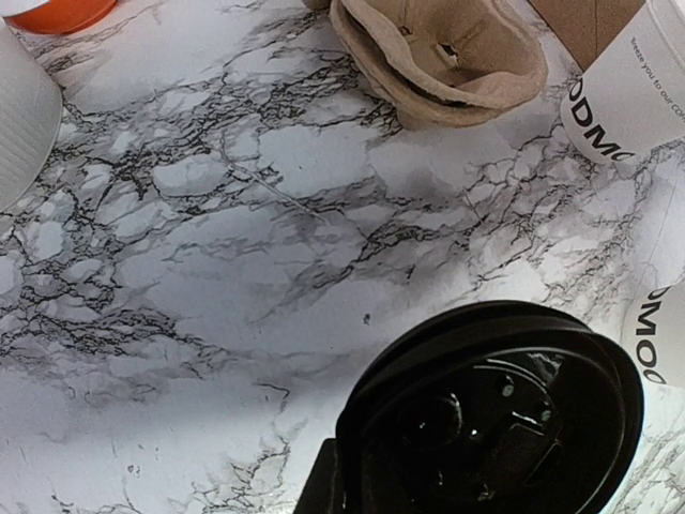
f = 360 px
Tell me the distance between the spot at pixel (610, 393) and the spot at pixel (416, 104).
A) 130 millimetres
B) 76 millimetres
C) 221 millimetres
A
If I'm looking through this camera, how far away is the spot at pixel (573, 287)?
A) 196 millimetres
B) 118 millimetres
A
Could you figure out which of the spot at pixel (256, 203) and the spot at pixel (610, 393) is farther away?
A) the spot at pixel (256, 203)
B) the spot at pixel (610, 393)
A
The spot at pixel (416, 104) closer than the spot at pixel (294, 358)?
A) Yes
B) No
A
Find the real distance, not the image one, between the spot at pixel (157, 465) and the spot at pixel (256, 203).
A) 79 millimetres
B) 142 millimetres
B
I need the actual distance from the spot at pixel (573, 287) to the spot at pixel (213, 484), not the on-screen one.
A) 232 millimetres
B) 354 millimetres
A
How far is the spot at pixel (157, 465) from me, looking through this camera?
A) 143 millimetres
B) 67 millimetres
A
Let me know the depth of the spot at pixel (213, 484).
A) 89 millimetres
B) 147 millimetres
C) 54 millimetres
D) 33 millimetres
B
